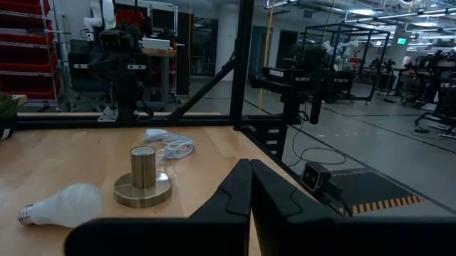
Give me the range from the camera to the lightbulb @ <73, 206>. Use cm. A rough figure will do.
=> Its depth is about 29 cm.
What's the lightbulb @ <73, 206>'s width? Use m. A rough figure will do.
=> Just about 0.05 m.
